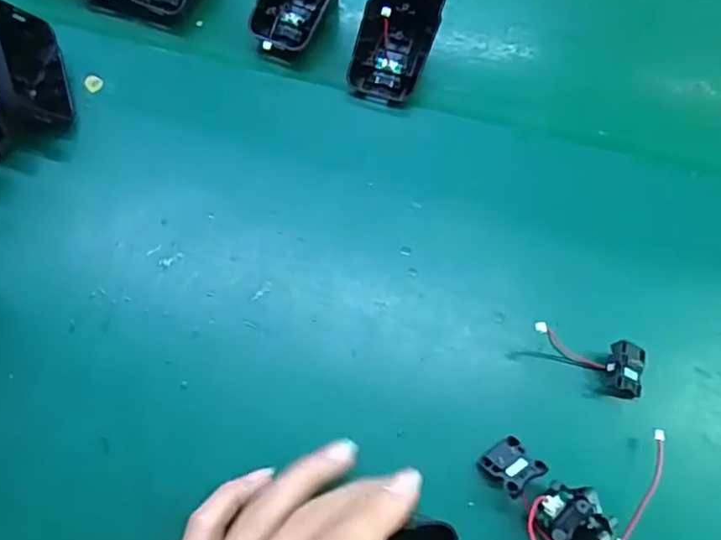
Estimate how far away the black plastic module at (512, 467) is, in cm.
27.3
